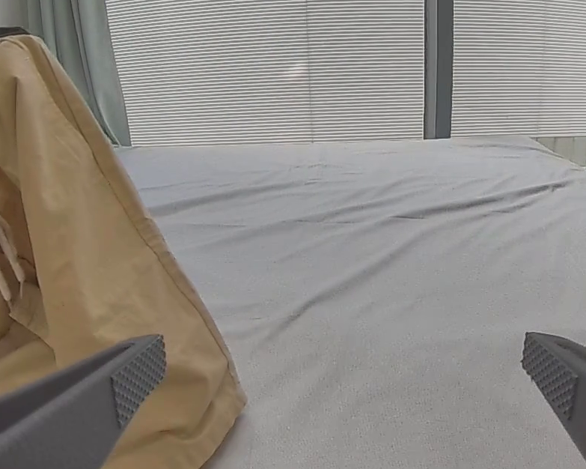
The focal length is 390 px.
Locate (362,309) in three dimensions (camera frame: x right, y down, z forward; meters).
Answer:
(0.101, 0.113, 0.577)

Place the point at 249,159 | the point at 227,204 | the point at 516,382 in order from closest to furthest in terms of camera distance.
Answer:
the point at 516,382, the point at 227,204, the point at 249,159

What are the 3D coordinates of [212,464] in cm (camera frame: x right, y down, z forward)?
(-8.6, 23.8, 38.4)

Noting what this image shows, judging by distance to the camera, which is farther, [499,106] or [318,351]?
[499,106]

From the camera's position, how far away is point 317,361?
0.50 meters

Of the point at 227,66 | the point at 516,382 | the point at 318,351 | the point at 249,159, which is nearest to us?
the point at 516,382

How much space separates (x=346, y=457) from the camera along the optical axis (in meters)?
0.38

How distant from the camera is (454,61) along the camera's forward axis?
4.222 feet

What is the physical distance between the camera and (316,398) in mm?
450

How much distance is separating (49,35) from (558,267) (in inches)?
68.80

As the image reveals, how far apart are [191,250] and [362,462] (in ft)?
1.70

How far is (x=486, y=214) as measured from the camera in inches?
31.67

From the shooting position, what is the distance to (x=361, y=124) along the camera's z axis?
1.53m

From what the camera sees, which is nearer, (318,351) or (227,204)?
(318,351)

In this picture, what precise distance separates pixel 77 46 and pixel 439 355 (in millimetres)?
1590

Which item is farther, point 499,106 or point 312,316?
point 499,106

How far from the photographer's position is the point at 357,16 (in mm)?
1340

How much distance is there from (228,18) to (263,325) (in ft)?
4.22

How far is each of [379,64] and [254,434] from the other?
1.40 metres

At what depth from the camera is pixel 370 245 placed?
741 mm

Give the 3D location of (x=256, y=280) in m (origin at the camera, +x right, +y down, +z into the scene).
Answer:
(-0.062, 0.078, 0.670)

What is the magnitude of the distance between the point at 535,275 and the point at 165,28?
1545 mm

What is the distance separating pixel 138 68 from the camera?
1.49m
